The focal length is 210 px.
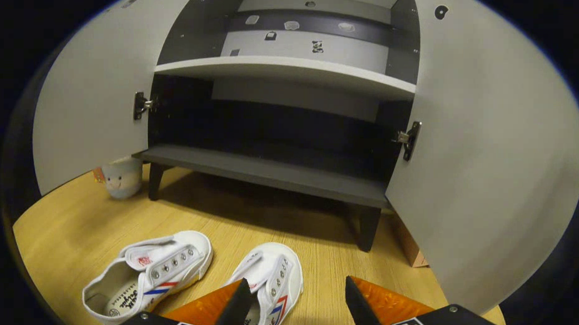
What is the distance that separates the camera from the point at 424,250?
6.04 inches

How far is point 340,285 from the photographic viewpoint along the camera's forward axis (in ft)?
0.746

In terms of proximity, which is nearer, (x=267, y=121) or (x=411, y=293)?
(x=411, y=293)

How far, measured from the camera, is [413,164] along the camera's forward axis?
0.737 ft

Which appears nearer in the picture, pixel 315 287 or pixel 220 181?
pixel 315 287

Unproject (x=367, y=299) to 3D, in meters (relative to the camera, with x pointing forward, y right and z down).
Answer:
(0.089, 0.049, 0.095)

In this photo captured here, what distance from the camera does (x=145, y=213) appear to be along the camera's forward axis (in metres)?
0.295

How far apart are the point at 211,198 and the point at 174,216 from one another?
10.1 cm

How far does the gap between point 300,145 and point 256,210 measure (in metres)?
0.233

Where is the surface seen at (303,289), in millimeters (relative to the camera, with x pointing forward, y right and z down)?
(216, 19, 191)

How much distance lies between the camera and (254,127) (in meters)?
0.549

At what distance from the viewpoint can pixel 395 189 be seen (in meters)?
0.258

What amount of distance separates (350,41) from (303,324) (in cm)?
70.1

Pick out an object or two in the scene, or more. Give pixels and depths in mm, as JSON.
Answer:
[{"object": "brownish block", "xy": [410, 249], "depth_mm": 294}, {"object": "open shoe cabinet", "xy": [268, 174], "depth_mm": 290}]

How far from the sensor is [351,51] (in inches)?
18.28

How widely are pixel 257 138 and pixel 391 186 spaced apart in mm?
376

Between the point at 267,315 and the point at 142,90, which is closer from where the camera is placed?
the point at 267,315

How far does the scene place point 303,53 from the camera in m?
0.488
